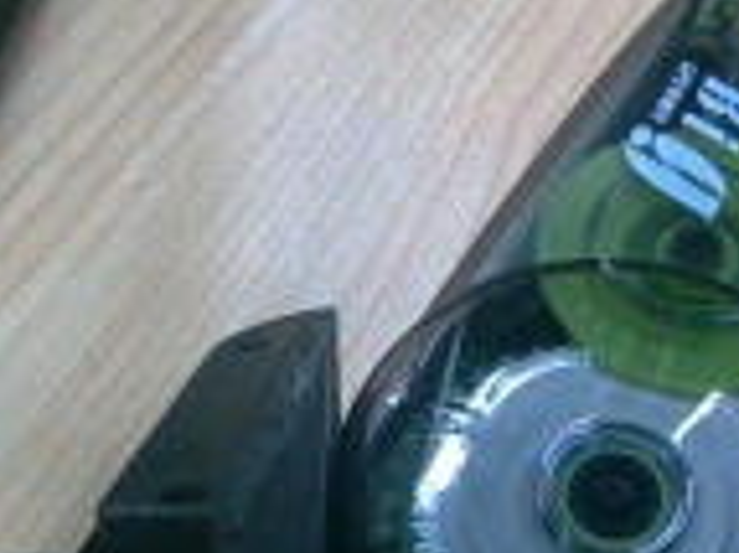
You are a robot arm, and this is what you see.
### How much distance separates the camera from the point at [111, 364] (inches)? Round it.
5 in

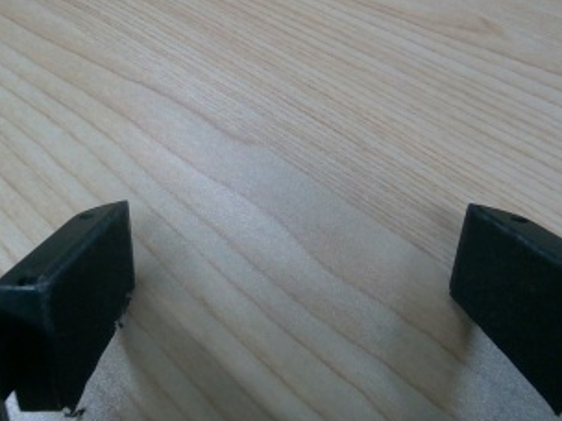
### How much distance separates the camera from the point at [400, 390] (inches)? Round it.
4 in

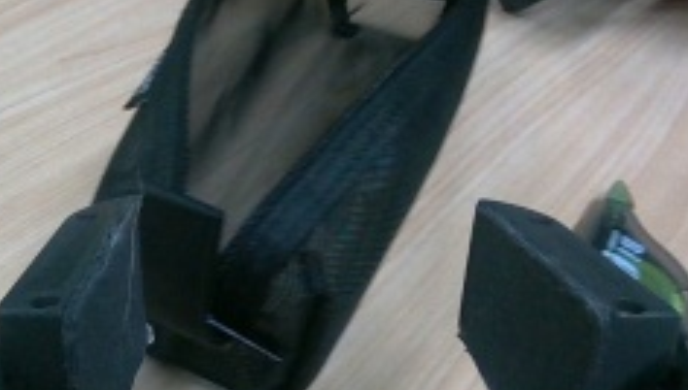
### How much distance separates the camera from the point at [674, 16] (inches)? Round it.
14 in

